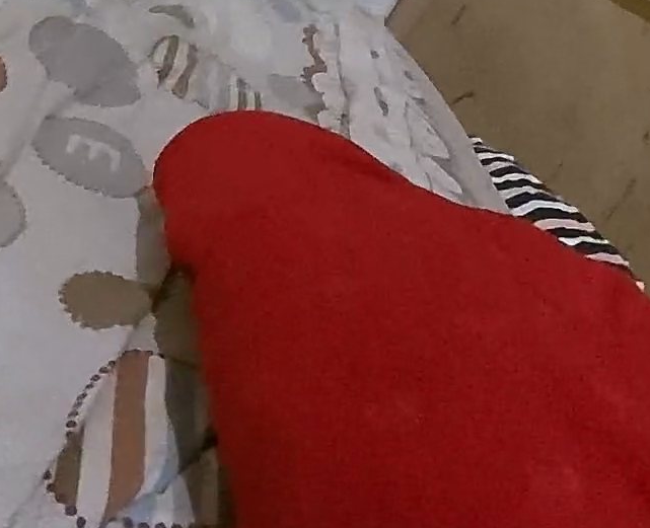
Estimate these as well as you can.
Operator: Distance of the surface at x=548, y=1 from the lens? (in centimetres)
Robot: 117.6 centimetres.
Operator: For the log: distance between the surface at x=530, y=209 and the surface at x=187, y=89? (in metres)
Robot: 0.409 metres.
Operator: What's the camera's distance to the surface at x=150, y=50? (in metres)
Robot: 0.430 metres.
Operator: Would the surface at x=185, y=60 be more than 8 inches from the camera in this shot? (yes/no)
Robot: Yes.
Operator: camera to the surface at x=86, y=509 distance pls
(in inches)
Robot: 6.9 inches.
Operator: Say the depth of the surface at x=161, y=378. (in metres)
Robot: 0.232 metres.
